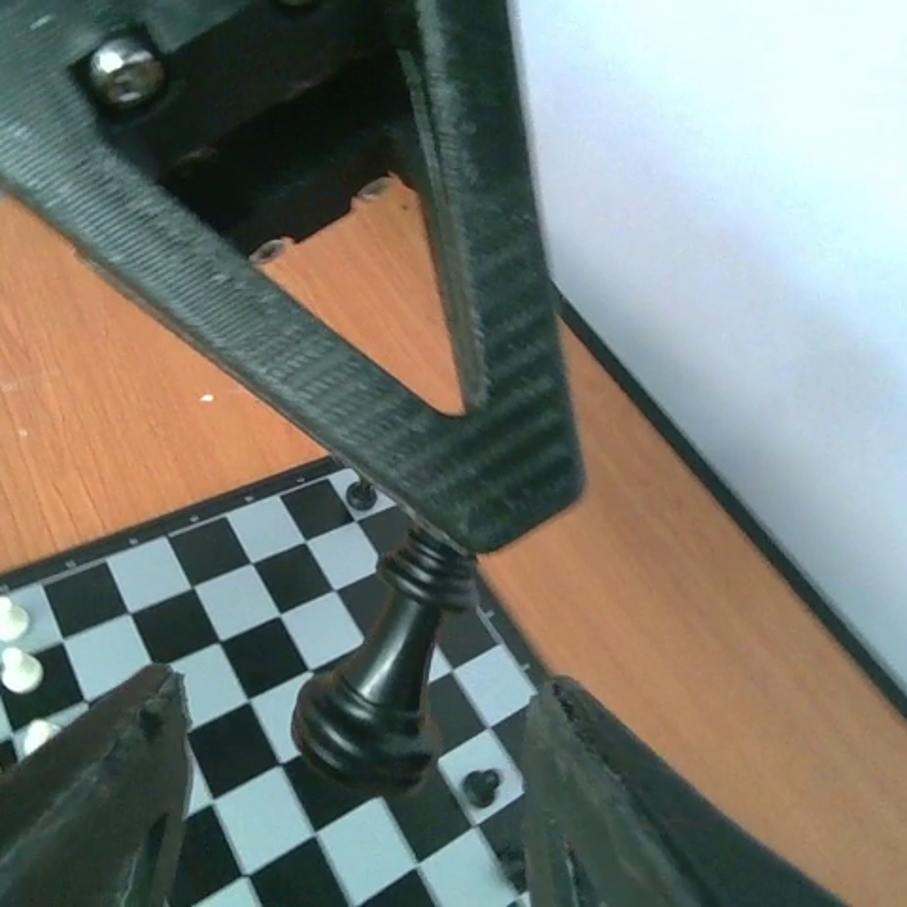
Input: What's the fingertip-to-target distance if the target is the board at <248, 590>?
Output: The straight-line distance between the gripper tips and the board at <248, 590> is 282 millimetres.
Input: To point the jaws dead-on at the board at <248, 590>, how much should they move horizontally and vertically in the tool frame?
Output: The sideways and vertical offset from the gripper's axis to the board at <248, 590> is 58 millimetres to the left and 161 millimetres down.
